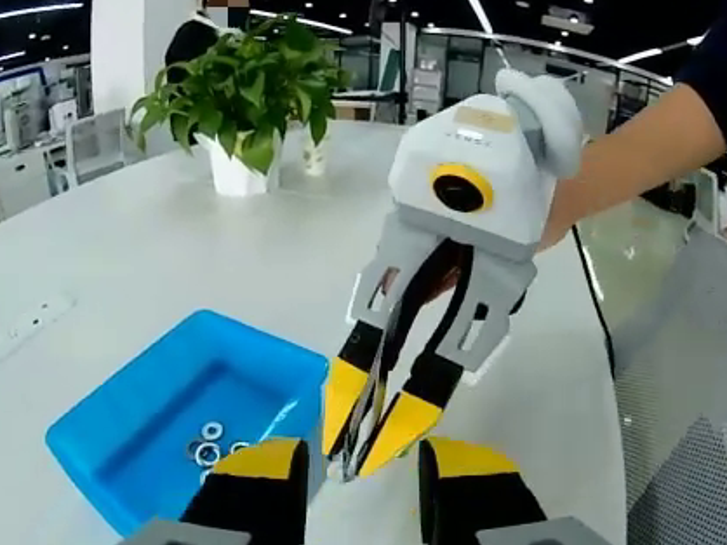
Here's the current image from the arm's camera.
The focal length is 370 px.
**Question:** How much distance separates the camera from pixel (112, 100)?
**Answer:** ~2.540 m

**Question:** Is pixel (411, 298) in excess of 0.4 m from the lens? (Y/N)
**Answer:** N

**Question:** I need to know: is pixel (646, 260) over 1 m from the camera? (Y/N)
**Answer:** Y

